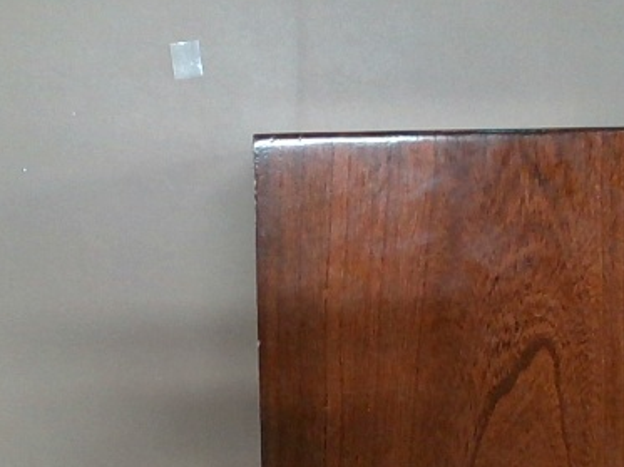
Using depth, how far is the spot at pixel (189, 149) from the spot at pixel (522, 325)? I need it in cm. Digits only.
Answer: 31.1
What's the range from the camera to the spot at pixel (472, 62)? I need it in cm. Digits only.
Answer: 55.7
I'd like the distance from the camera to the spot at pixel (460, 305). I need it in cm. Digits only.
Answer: 35.8
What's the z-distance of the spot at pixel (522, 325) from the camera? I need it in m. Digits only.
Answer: 0.361
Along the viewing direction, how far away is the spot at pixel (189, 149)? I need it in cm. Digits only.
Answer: 54.7
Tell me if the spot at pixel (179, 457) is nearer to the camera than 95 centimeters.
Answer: Yes
